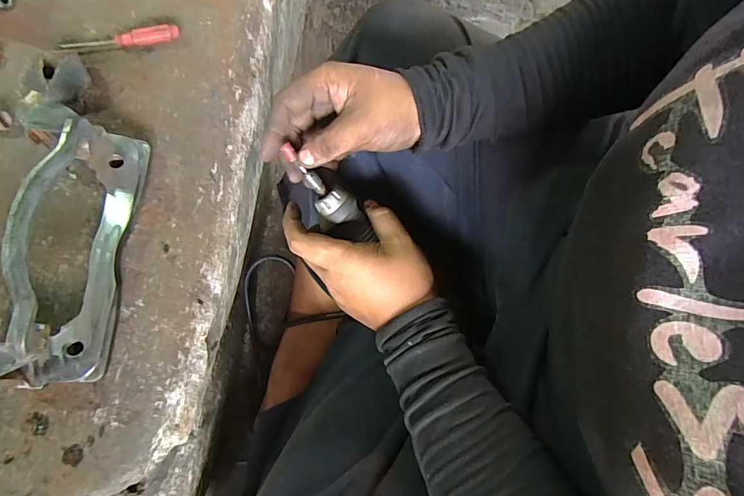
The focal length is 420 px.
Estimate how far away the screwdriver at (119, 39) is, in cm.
36.0
